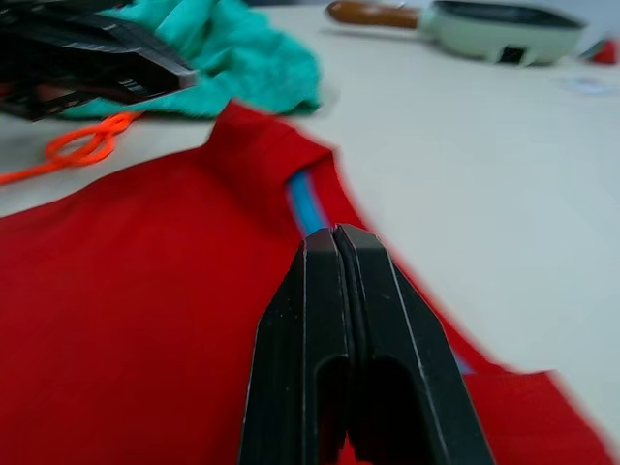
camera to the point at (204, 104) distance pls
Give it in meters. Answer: Somewhere near 0.283 m.
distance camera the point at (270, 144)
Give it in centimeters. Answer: Close to 18.3 cm.
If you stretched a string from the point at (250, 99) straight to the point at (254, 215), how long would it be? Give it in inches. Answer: The distance is about 6.0 in.
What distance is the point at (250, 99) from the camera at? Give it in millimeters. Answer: Looks like 302 mm.
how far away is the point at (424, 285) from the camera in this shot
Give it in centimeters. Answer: It's 16.6 cm away.
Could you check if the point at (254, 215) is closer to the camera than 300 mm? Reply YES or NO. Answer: YES.
